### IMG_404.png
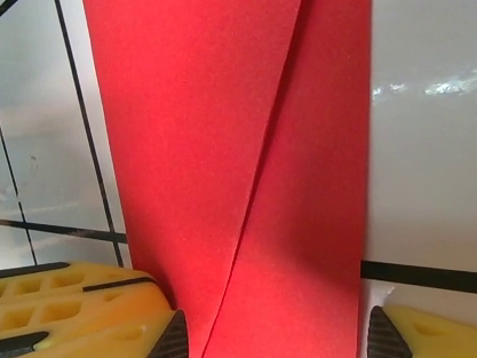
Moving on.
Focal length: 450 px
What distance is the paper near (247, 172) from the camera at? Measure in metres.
0.107m

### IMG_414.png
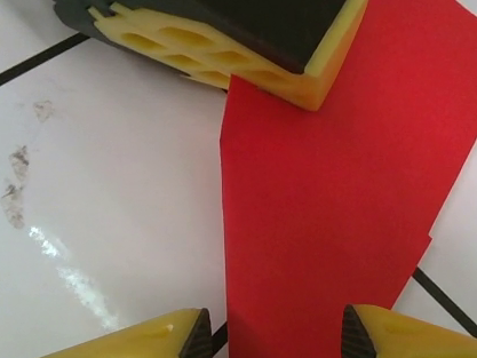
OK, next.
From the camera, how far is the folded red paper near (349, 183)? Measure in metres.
0.139m

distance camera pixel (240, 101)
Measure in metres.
0.129m

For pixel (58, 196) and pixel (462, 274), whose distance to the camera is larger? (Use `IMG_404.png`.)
pixel (58, 196)

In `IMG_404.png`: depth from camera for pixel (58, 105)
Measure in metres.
0.181m

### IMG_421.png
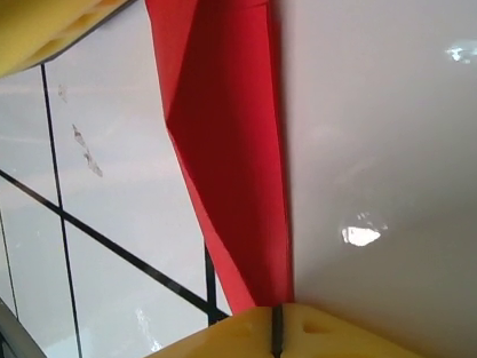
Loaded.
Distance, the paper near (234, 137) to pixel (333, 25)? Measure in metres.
0.028m

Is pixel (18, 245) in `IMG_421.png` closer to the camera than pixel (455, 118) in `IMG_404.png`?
no

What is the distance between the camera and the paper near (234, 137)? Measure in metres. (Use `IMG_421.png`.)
0.089m

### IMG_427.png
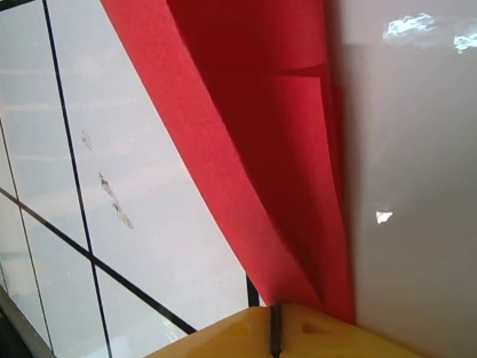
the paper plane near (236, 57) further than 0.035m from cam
yes

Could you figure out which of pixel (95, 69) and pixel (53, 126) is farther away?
pixel (53, 126)

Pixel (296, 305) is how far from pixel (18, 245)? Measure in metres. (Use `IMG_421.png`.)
0.212m

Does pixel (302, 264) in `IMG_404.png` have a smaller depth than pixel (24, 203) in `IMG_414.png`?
yes

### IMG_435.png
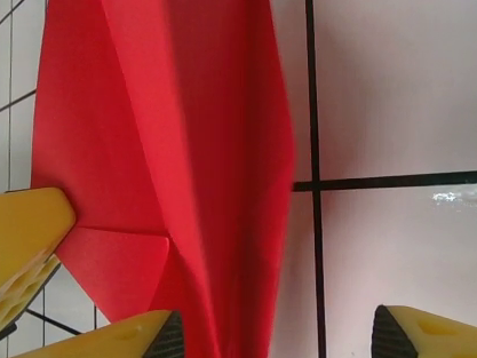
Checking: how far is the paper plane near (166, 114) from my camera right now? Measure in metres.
0.148m

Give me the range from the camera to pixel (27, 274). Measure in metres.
0.162m

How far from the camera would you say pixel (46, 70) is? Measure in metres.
0.163m

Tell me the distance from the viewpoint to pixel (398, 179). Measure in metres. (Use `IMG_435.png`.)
0.151m

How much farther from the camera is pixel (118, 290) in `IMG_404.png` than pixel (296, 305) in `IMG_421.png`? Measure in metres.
0.055m

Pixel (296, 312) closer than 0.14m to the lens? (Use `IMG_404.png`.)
yes

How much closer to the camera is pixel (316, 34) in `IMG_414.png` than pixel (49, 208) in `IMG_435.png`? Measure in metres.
0.072m

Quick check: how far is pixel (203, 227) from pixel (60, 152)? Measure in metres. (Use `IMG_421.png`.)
0.097m

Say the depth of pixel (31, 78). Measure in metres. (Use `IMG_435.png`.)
0.432m

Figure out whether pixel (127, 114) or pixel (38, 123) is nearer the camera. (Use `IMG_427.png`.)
pixel (127, 114)

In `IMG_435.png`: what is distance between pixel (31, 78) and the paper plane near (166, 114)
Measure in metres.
0.340m

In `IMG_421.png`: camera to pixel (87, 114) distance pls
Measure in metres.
0.153m

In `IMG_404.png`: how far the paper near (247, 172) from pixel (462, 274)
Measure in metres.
0.051m

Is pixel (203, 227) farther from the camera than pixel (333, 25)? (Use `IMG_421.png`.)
yes

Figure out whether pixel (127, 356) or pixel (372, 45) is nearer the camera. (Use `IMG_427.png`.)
pixel (372, 45)

